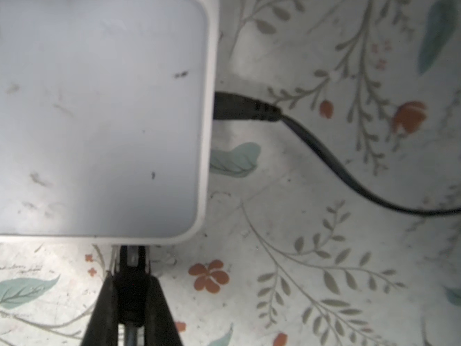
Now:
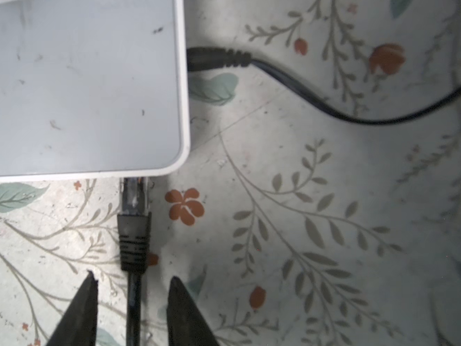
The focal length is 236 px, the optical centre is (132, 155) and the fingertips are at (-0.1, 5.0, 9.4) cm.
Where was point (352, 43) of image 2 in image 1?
[378, 102]
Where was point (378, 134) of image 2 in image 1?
[393, 191]
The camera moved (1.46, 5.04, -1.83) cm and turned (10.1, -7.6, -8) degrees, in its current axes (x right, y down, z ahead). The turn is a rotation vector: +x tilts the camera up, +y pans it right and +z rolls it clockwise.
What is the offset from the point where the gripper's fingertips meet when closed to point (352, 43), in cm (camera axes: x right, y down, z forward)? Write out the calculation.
In image 1: (378, 102)
Lens distortion: small
Corrected for the turn = (378, 102) rotated by (-10.1, 7.6, 8) degrees = (453, 181)
Disparity in y = 181 - 43 = 138 px
Pixels from centre = 181 - 155 = 26 px
Depth = (focal length · move down - pixels from centre · move ahead) / disparity = (236 · 5.04 - 26 · (-1.83)) / 138 = (1189.44 - (-47.58)) / 138 = 1237.02 / 138 = 9.0 cm
Right of the camera ≈ 8.4 cm
Down from the camera ≈ -4.0 cm
Offset = (right, down, depth) - fingertips = (8.4, -4.0, 9.0) - (-0.1, 5.0, 9.4) = (8.5, -9.0, -0.4) cm
Between the fingers? no
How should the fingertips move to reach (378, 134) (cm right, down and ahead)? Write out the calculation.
In image 1: (393, 191)
Lens distortion: small
Corrected for the turn = (393, 191) rotated by (-10.1, 7.6, 8) degrees = (484, 296)
Disparity in y = 296 - 134 = 162 px
Pixels from centre = 296 - 155 = 141 px
Depth = (focal length · move down - pixels from centre · move ahead) / disparity = (236 · 5.04 - 141 · (-1.83)) / 162 = (1189.44 - (-258.03)) / 162 = 1447.47 / 162 = 8.9 cm
Right of the camera = (x - centre x) · depth / focal length = (378 - 132) · 8.9 / 236 = 9.3 cm
Down from the camera = (y - centre y) · depth / focal length = (134 - 155) · 8.9 / 236 = -0.8 cm
Offset = (right, down, depth) - fingertips = (9.3, -0.8, 8.9) - (-0.1, 5.0, 9.4) = (9.4, -5.8, -0.5) cm
Between the fingers? no
